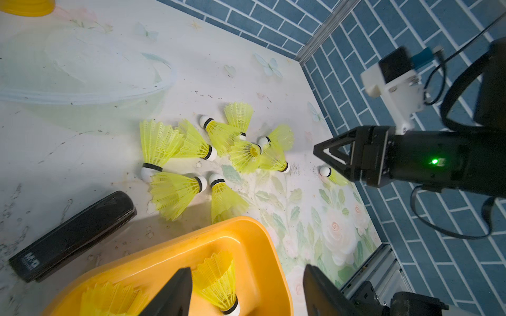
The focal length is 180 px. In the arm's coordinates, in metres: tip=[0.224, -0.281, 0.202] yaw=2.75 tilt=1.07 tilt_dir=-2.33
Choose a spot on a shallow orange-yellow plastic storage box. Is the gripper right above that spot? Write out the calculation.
Shallow orange-yellow plastic storage box: pixel (239, 235)
Going straight down, the gripper lands at: (168, 269)
Error right in the picture ≈ 0.100 m
Error up in the picture ≈ 0.047 m
Picture right, in the arm's axes = (cos(yaw), sin(yaw)) = (cos(2.75), sin(2.75)) = (-0.924, 0.382)
Picture up, in the arm's axes = (-sin(yaw), cos(yaw)) = (-0.382, -0.924)
Move = error right × picture right + error up × picture up = 0.100 × (-0.924, 0.382) + 0.047 × (-0.382, -0.924) = (-0.110, -0.005) m
Target = tip + move = (0.224, -0.281) + (-0.110, -0.005) = (0.114, -0.286) m
Length of the move = √((-0.110)² + (-0.005)²) = 0.110 m
Lined up (within 0.02 m)? 0.110 ≥ 0.02, so no
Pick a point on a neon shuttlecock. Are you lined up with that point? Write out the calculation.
Neon shuttlecock: pixel (160, 138)
Going straight down, the gripper lands at: (168, 269)
Error right in the picture ≈ -0.051 m
Error up in the picture ≈ 0.151 m
Picture right, in the arm's axes = (cos(yaw), sin(yaw)) = (cos(2.75), sin(2.75)) = (-0.924, 0.382)
Picture up, in the arm's axes = (-sin(yaw), cos(yaw)) = (-0.382, -0.924)
Move = error right × picture right + error up × picture up = -0.051 × (-0.924, 0.382) + 0.151 × (-0.382, -0.924) = (-0.011, -0.159) m
Target = tip + move = (0.224, -0.281) + (-0.011, -0.159) = (0.213, -0.440) m
Length of the move = √((-0.011)² + (-0.159)²) = 0.159 m
Lined up (within 0.02 m)? 0.159 ≥ 0.02, so no
